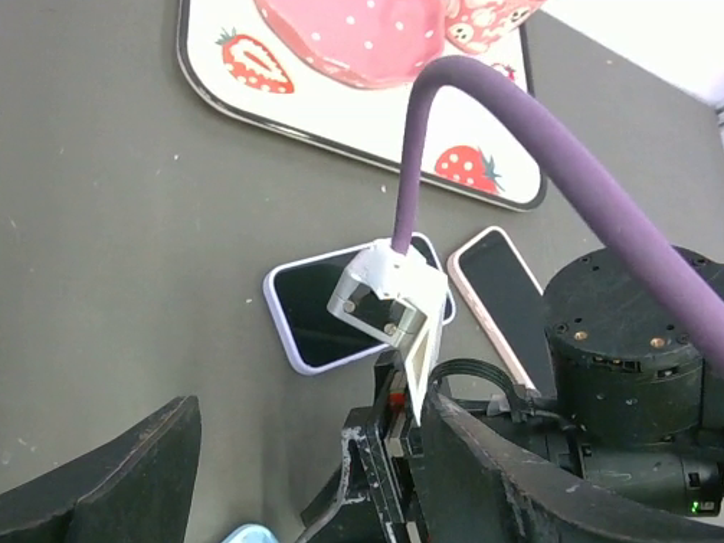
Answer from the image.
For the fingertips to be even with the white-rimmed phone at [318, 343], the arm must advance 16 cm.
